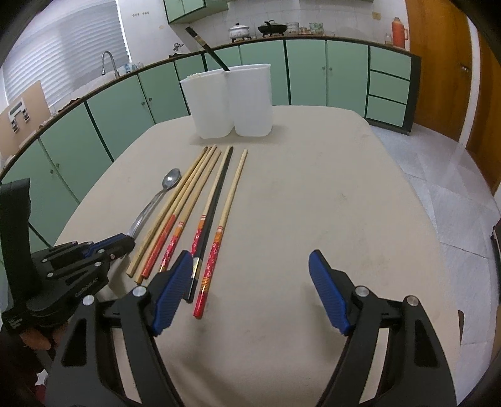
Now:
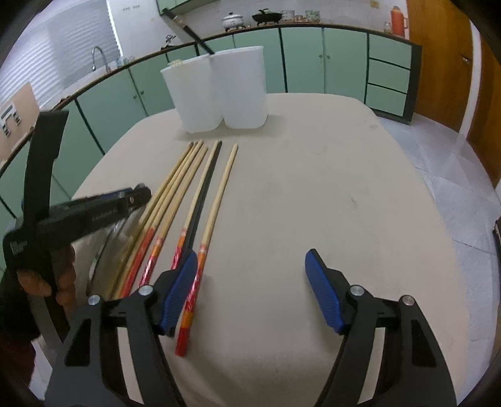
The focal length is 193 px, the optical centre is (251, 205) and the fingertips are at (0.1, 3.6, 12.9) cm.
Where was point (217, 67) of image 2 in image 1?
[231, 82]
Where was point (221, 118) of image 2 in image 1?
[232, 126]
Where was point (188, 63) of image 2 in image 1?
[205, 76]
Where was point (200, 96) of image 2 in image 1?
[215, 106]
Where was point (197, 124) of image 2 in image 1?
[211, 130]
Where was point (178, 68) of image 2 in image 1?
[196, 80]
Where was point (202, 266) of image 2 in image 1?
[214, 263]
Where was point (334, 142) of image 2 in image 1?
[330, 149]
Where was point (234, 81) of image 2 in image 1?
[245, 95]
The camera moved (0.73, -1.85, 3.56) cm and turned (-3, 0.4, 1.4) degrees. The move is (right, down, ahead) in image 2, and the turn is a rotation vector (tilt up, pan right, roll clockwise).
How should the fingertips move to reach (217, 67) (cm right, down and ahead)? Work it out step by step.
Same point in image 1: (231, 82)
Lens distortion: too large to triangulate
Depth ≈ 20.1 cm
Right of the camera ≈ -4.5 cm
Down from the camera ≈ -17.9 cm
From the fingertips = (right, down, depth) - fingertips = (-4.5, -17.9, 20.1) - (0.1, 3.6, 12.9) = (-4.6, -21.5, 7.2) cm
If I closed now, would that point be between the fingertips? no
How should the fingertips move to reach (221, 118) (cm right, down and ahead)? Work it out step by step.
Same point in image 1: (232, 126)
Lens distortion: small
Corrected for the turn = (232, 126) rotated by (3, -0.4, -1.4) degrees = (228, 114)
Parallax in x = 228 - 221 = 7 px, too small to triangulate
Depth ≈ 29.6 cm
Right of the camera ≈ -5.1 cm
Down from the camera ≈ -14.4 cm
From the fingertips = (right, down, depth) - fingertips = (-5.1, -14.4, 29.6) - (0.1, 3.6, 12.9) = (-5.2, -18.0, 16.7) cm
If I closed now, would that point be between the fingertips? no
